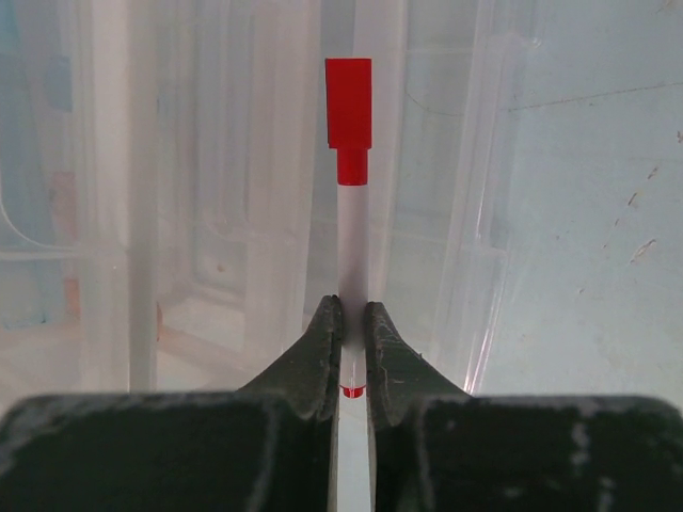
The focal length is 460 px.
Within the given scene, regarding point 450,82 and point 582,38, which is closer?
point 582,38

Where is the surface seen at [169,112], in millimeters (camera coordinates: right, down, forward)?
(-120, -100, 326)

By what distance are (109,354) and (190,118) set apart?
22.6 centimetres

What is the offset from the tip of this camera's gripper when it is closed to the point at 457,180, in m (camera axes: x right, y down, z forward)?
(0.048, -0.053, 0.060)

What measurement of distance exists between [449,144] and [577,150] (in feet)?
0.18

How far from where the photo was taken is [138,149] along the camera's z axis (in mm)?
115

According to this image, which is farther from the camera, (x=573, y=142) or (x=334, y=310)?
(x=573, y=142)

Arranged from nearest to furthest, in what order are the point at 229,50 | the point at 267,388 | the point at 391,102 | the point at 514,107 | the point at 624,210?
1. the point at 267,388
2. the point at 624,210
3. the point at 514,107
4. the point at 391,102
5. the point at 229,50

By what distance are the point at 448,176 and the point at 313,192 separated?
8.1 cm

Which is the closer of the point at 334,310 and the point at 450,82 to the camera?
the point at 334,310

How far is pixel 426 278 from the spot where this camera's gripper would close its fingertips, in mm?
83

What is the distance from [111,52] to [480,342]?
0.589 ft

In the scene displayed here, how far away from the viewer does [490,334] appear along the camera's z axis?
208 mm

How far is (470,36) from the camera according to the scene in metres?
0.20

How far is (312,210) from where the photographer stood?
26.0 cm

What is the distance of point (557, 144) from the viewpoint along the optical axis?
183 millimetres

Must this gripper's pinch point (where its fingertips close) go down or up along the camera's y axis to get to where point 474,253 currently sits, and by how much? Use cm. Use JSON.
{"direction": "up", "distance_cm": 2.0}

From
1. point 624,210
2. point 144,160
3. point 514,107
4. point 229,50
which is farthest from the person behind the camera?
point 229,50

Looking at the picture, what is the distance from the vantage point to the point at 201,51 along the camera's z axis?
0.30 m

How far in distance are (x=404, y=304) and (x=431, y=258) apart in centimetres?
2.8

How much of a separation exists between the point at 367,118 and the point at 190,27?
0.24 meters

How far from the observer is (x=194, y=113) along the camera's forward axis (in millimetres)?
311

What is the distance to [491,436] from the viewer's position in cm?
3.1

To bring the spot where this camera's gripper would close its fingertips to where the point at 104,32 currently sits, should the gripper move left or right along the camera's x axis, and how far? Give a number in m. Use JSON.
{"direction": "left", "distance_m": 0.062}

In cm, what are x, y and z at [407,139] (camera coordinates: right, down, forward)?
(3.2, -5.7, 22.2)

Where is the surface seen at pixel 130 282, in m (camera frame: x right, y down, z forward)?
(-0.054, 0.007, 0.121)

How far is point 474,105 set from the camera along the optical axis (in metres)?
0.20
